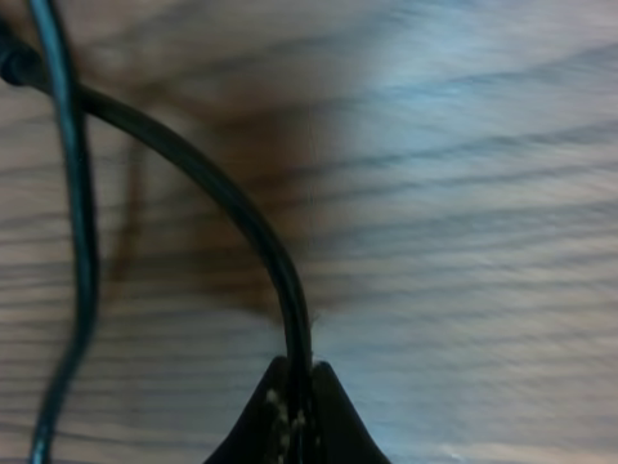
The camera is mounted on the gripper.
Input: From the spot at 62,300, how far is the spot at 359,30? [mm]
Output: 103 mm.
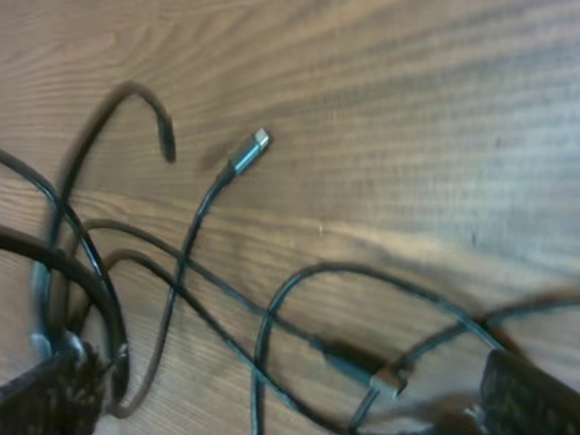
Input: From the spot at 356,43, how far is the spot at 321,45? [mm]
Output: 21 mm.
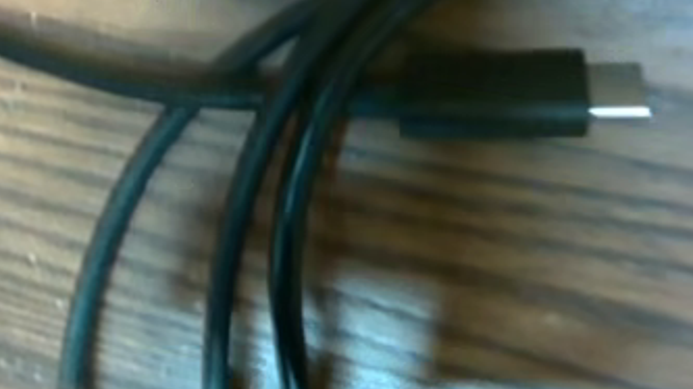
Input: From the spot at 386,242, how far is the spot at 490,215? [mm]
Output: 15 mm.
